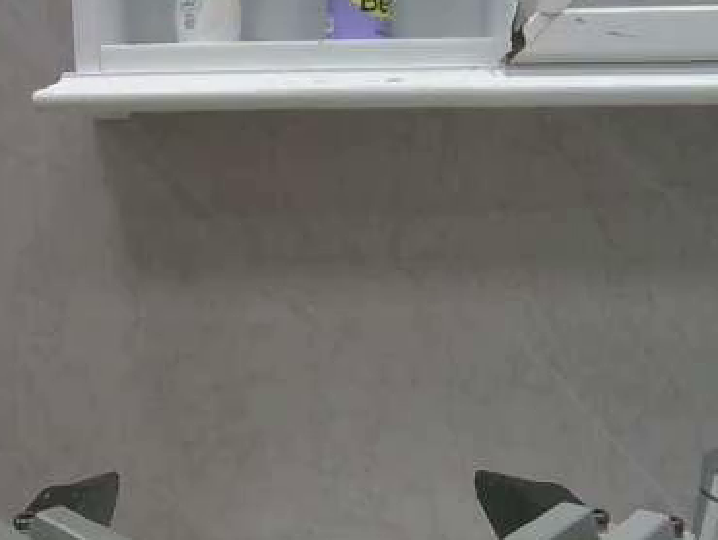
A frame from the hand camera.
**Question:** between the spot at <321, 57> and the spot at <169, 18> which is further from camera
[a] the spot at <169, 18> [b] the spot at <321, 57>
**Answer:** a

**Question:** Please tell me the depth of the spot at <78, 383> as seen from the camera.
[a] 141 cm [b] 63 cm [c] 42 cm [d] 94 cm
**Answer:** b

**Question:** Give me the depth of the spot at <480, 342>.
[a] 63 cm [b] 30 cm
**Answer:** a

